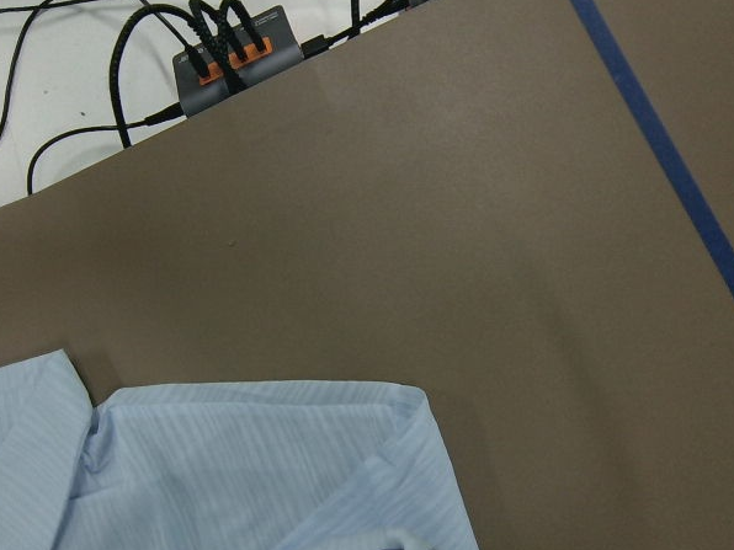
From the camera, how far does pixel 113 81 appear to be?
1.105 feet

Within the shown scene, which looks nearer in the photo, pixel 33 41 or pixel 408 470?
pixel 408 470

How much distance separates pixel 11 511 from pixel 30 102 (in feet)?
1.091

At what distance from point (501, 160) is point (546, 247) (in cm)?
4.9

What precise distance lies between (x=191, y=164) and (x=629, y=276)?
0.233 metres

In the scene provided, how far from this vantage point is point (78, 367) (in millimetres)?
304

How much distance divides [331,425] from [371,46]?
0.658ft

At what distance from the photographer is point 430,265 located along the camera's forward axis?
28.2 centimetres

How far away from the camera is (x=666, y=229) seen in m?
0.267

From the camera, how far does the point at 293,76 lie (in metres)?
0.313

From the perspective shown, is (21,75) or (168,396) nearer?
(168,396)

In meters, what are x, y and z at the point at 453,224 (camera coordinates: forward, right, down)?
(0.284, 0.043, -0.025)

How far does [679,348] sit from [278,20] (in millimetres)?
336

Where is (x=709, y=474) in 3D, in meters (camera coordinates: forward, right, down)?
(0.245, 0.147, 0.085)

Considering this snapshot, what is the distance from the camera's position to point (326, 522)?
10.37 inches

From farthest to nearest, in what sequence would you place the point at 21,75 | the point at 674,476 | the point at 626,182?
the point at 21,75 → the point at 626,182 → the point at 674,476

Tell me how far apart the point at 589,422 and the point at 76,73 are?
461 mm

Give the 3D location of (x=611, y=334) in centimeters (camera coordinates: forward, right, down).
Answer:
(26.2, 11.2, 2.7)

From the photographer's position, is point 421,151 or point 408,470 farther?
point 421,151

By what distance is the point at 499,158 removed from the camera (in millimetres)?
286

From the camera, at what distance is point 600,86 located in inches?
11.19

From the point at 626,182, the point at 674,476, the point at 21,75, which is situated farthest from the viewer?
the point at 21,75

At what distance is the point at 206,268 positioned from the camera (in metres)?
0.302
